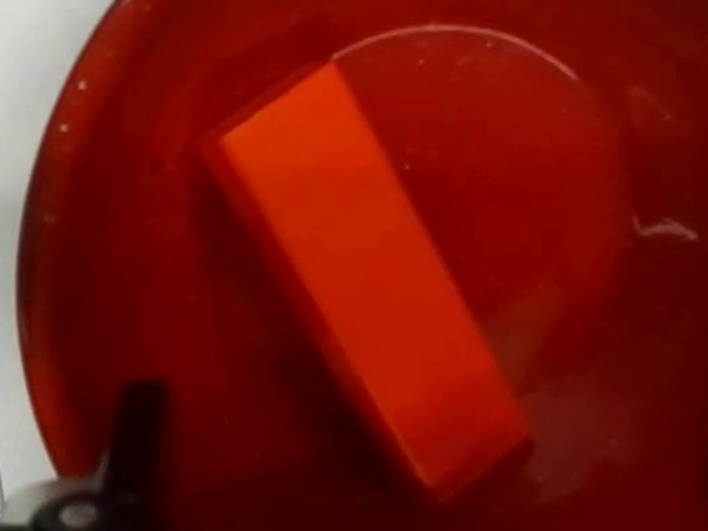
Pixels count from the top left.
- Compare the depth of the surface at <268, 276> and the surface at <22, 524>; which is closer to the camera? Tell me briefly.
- The nearer one is the surface at <22, 524>.
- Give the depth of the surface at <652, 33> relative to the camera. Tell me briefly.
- 18.5cm from the camera.
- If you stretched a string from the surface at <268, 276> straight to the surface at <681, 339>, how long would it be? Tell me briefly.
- Around 8.2cm.
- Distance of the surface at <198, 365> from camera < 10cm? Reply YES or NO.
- NO
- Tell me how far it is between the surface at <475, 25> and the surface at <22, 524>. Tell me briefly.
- Roughly 12.8cm in a straight line.
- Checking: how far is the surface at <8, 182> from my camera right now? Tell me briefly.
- 20.2cm, roughly.
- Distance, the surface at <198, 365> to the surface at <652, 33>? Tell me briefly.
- Roughly 10.3cm.
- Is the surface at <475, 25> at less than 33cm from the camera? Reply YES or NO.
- YES
